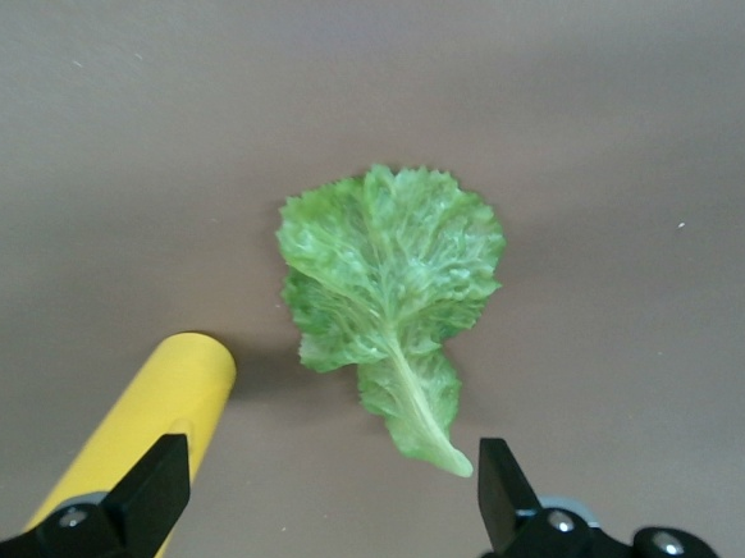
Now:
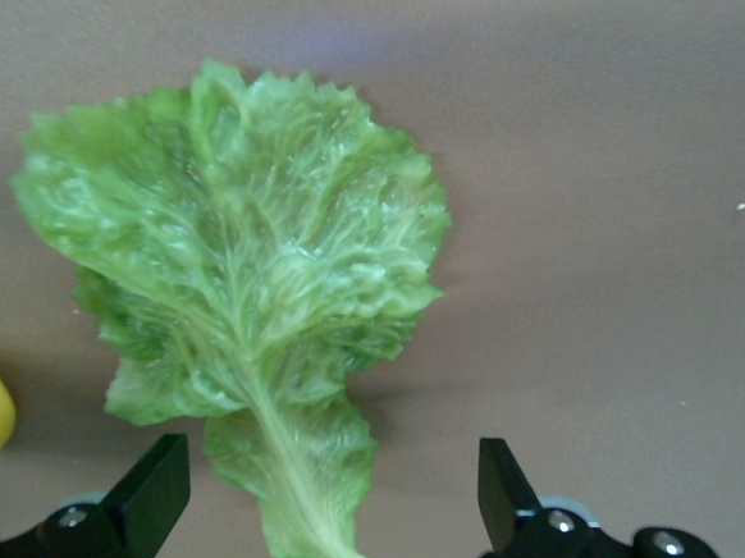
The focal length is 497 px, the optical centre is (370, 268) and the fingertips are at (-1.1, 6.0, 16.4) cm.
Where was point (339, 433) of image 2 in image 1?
[439, 376]
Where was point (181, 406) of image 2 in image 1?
[349, 357]
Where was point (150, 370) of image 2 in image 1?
[321, 340]
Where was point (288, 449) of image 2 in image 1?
[414, 382]
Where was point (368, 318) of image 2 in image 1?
[459, 300]
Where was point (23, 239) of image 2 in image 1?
[254, 265]
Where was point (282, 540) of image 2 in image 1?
[408, 440]
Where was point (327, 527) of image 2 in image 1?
[438, 429]
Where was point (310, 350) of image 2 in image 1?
[420, 323]
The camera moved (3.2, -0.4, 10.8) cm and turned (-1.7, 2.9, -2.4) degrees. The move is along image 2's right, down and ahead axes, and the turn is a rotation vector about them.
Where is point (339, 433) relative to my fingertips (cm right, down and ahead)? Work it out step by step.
In image 1: (439, 376)
Lens distortion: small
Corrected for the turn = (439, 376) rotated by (1.7, -2.9, 2.4) degrees = (409, 362)
Disparity in y = 362 - 433 = -71 px
Pixels from centre = 362 - 268 = 94 px
Depth = (focal length × move down - pixels from centre × move ahead) / disparity = (497 × (-0.4) - 94 × 10.8) / (-71) = (-198.8 - 1015.2) / (-71) = -1214 / (-71) = 17.1 cm
Right of the camera = (x - centre x) × depth / focal length = (339 - 370) × 17.1 / 497 = -1.1 cm
Down from the camera = (y - centre y) × depth / focal length = (433 - 268) × 17.1 / 497 = 5.7 cm
Offset = (right, down, depth) - fingertips = (-1.1, 5.7, 17.1) - (-1.1, 6.0, 16.4) = (0.0, -0.3, 0.7) cm
Between the fingers? maybe
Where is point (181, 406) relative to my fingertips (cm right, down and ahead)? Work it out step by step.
In image 1: (349, 357)
Lens distortion: small
Corrected for the turn = (349, 357) rotated by (1.7, -2.9, 2.4) degrees = (320, 341)
Disparity in x = 320 - 181 = 139 px
Pixels from centre = 320 - 370 = -50 px
Depth = (focal length × move right - pixels from centre × move ahead) / disparity = (497 × 3.2 - (-50) × 10.8) / 139 = (1590.4 - (-540)) / 139 = 2130.4 / 139 = 15.3 cm
Right of the camera = (x - centre x) × depth / focal length = (181 - 370) × 15.3 / 497 = -5.8 cm
Down from the camera = (y - centre y) × depth / focal length = (406 - 268) × 15.3 / 497 = 4.2 cm
Offset = (right, down, depth) - fingertips = (-5.8, 4.2, 15.3) - (-1.1, 6.0, 16.4) = (-4.7, -1.8, -1.1) cm
Between the fingers? no
